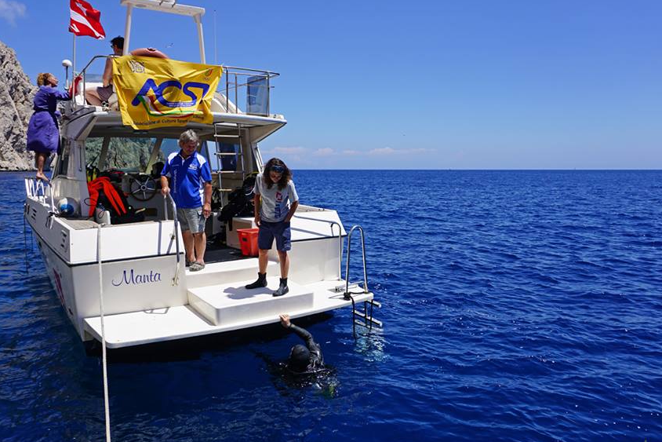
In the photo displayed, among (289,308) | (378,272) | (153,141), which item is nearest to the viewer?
(289,308)

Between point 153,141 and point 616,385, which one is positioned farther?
point 153,141

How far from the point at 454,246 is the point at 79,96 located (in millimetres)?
12430

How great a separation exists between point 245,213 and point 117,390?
3.73 metres

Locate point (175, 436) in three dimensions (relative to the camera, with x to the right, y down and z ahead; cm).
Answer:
(-149, 205, 473)

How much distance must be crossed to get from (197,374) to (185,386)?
31cm

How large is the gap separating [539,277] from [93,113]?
10.6 meters

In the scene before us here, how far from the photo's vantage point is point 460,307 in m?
9.57

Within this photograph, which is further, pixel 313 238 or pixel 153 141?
pixel 153 141

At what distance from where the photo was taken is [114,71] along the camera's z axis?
274 inches

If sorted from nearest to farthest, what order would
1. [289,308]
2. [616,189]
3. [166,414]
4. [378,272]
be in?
[166,414], [289,308], [378,272], [616,189]

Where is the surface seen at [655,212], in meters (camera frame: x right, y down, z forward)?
(20.65, -0.55, 30.84)

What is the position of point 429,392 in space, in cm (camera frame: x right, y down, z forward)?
(119, 206, 593)

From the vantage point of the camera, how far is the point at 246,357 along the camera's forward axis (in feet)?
21.3

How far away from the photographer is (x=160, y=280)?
20.2ft

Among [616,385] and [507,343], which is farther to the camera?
[507,343]

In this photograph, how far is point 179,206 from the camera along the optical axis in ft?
21.6

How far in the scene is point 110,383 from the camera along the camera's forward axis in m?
5.72

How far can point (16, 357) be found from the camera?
6.70 m

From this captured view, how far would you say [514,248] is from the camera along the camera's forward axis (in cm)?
1677

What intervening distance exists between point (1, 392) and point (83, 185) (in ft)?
9.89

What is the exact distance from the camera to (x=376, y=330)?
792 centimetres

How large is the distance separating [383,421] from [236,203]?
4.67 meters
